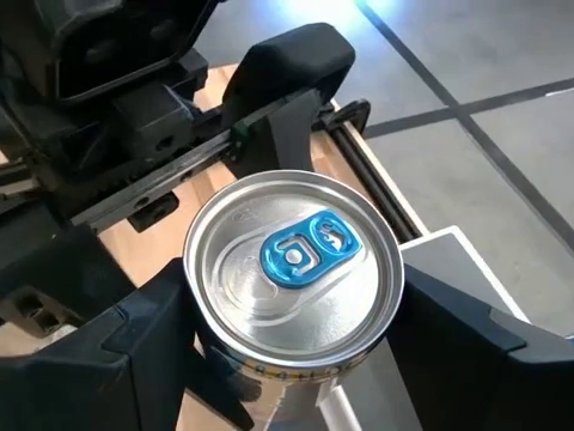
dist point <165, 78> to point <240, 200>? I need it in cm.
5.8cm.

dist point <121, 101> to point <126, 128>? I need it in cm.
0.9cm.

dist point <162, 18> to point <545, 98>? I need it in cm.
231.3cm.

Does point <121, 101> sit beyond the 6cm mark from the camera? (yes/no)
Yes.

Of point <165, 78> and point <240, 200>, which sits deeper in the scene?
Point <165, 78>.

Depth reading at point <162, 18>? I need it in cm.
10.4cm.

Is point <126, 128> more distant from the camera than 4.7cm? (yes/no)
Yes.

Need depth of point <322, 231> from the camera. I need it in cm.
9.9cm.

